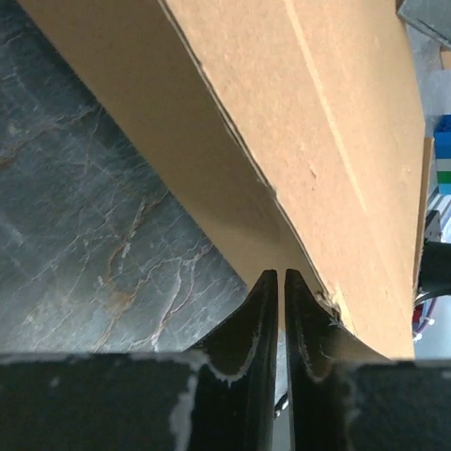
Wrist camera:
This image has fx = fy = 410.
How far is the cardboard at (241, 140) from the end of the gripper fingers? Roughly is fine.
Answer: 6cm
